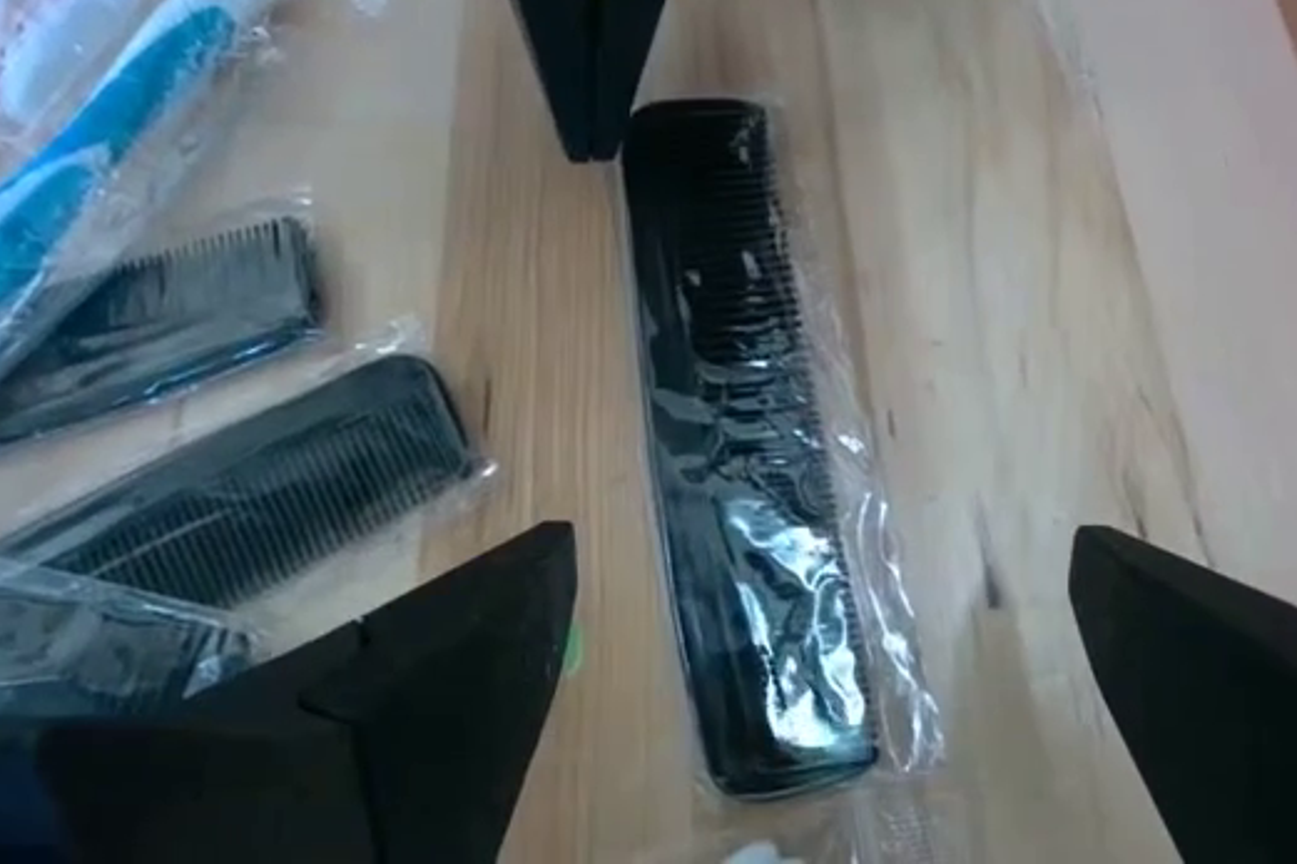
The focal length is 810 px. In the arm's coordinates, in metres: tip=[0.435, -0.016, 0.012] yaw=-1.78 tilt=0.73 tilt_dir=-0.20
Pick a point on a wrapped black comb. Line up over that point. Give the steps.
Wrapped black comb: at (750, 441)
Going straight down, the gripper lands at: (816, 585)
Offset right in the picture ≈ -0.011 m
Offset up in the picture ≈ 0.024 m
Picture right, in the arm's axes = (cos(yaw), sin(yaw)) = (cos(-1.78), sin(-1.78)) = (-0.208, -0.978)
Picture up, in the arm's axes = (-sin(yaw), cos(yaw)) = (0.978, -0.208)
Move = offset right · picture right + offset up · picture up = -0.011 · (-0.208, -0.978) + 0.024 · (0.978, -0.208) = (0.026, 0.006) m
Target = tip + move = (0.435, -0.016) + (0.026, 0.006) = (0.461, -0.010) m
Distance to move = √(0.026² + 0.006²) = 0.027 m
Lined up before the move (within 0.02 m)? 0.027 ≥ 0.02, so no
